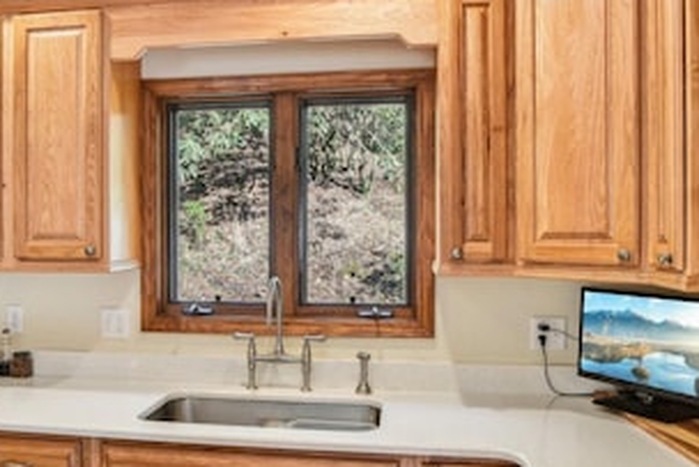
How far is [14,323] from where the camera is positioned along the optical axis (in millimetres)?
2562

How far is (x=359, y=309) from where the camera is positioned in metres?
2.55

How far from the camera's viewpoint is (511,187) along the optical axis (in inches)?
82.6

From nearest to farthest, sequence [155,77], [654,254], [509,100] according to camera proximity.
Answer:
[654,254] < [509,100] < [155,77]

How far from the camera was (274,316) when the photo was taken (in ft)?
8.25

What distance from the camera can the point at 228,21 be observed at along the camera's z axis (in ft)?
7.12

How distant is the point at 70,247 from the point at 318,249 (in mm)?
924

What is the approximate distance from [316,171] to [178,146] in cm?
57

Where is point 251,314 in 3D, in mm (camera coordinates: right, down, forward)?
(-399, 319, 2587)

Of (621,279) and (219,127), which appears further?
(219,127)

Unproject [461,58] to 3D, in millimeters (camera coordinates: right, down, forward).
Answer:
(333, -543, 2106)

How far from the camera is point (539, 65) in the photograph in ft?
6.53

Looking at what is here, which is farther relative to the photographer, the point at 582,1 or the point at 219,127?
the point at 219,127

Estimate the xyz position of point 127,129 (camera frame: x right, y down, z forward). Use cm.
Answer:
(-85, -39, 242)

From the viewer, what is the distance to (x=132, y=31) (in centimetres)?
219

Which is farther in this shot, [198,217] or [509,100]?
[198,217]

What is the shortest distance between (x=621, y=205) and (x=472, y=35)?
68 cm

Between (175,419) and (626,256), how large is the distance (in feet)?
5.17

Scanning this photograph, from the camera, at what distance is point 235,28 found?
2.17 metres

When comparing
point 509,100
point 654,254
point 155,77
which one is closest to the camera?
point 654,254

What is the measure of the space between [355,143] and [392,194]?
0.79ft

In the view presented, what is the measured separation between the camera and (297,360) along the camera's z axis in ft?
8.02

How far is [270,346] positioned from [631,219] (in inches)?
52.2
